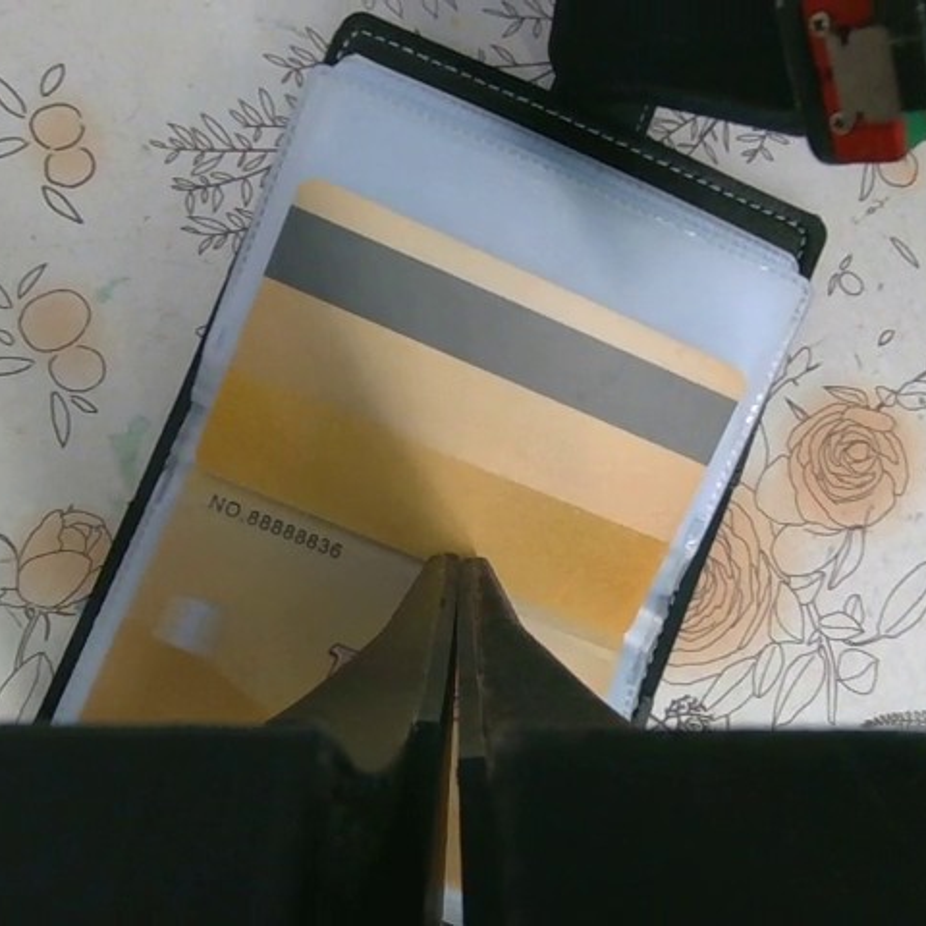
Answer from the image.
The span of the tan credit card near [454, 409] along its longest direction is 8.7 centimetres.
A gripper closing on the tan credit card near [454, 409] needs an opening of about 5.5 centimetres.
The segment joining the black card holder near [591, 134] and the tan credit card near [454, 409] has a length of 6.0 centimetres.
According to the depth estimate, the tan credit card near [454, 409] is 15.0 centimetres from the camera.
